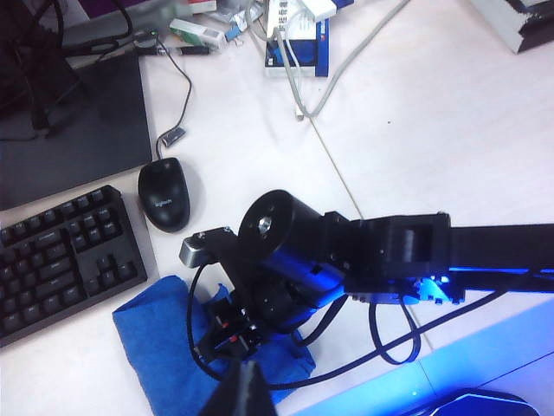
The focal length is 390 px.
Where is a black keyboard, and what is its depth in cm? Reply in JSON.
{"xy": [72, 256], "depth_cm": 48.1}
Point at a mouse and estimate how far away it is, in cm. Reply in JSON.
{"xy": [162, 184], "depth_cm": 51.2}
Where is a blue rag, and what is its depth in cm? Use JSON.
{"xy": [151, 325], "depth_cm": 44.3}
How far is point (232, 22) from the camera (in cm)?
65.3
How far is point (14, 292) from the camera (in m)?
0.47
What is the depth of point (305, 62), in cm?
59.0
